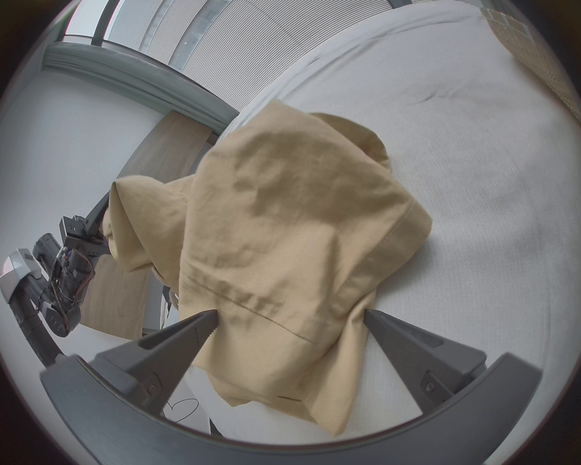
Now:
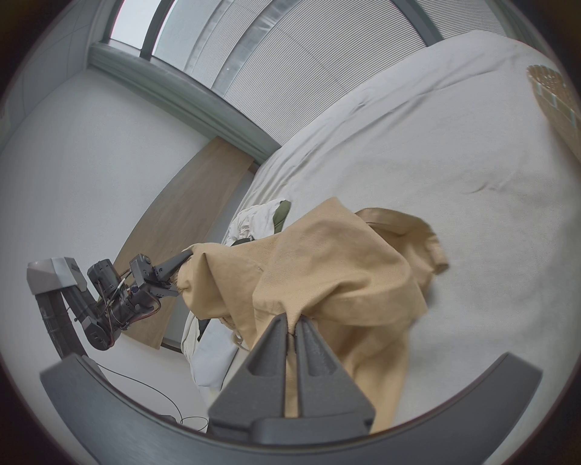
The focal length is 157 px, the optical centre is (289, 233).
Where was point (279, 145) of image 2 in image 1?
[238, 112]
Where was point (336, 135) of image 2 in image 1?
[288, 87]
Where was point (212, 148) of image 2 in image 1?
[168, 123]
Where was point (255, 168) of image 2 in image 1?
[214, 139]
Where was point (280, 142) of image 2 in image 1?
[239, 109]
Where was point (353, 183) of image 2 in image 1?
hidden
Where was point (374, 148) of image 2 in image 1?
[320, 89]
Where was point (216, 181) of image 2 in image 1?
[174, 156]
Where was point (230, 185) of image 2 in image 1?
[188, 159]
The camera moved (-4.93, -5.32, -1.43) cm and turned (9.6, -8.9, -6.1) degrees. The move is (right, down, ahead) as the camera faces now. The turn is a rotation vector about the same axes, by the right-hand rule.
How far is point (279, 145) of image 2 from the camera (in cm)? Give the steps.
In image 1: (238, 112)
Lens distortion: too large to triangulate
Depth by eye ≈ 115.4 cm
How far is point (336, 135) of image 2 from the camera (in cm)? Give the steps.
In image 1: (288, 87)
Lens distortion: too large to triangulate
Depth by eye ≈ 45.3 cm
